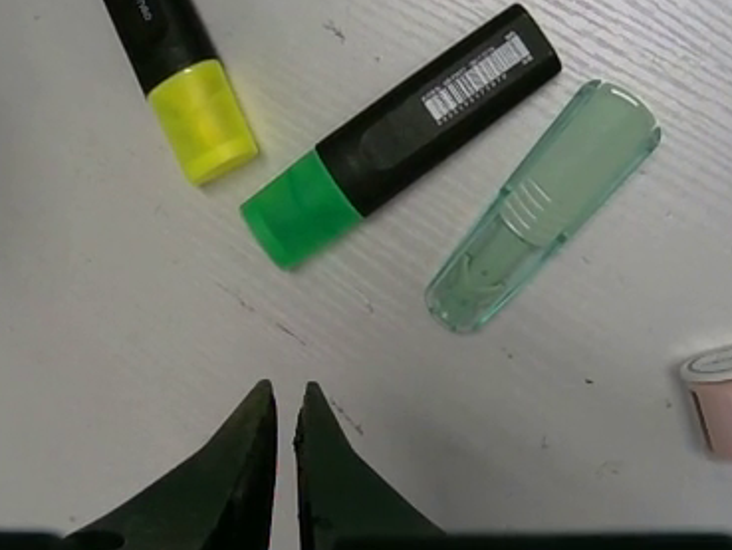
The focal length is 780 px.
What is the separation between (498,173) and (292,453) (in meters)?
0.157

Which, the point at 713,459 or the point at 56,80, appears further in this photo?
the point at 56,80

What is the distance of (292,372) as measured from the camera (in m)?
0.267

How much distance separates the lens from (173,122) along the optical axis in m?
0.250

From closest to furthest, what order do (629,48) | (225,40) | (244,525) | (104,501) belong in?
(244,525) < (629,48) < (225,40) < (104,501)

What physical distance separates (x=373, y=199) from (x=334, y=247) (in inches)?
1.02

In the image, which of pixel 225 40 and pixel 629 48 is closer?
pixel 629 48

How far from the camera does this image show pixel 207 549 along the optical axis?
2.82 inches

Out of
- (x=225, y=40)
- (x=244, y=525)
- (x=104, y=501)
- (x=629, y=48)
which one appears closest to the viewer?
(x=244, y=525)

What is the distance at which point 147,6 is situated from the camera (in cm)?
24.7

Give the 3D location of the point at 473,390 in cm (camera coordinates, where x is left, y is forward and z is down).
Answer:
(-3.5, 25.4, 3.8)

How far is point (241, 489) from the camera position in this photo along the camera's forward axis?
9.3cm

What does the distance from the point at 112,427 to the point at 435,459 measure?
121 mm

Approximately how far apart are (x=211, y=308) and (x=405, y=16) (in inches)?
4.55

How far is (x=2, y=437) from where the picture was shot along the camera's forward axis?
0.296 metres

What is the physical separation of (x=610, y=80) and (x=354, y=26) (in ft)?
0.260

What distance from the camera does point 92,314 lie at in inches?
11.03

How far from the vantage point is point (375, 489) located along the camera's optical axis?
0.096 meters

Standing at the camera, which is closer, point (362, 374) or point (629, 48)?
point (629, 48)

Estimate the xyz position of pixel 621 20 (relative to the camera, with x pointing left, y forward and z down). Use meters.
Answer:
(-0.074, 0.232, -0.073)

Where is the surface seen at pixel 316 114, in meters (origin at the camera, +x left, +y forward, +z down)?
(0.016, 0.254, -0.052)

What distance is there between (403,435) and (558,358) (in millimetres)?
57

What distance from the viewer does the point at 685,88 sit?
231 millimetres
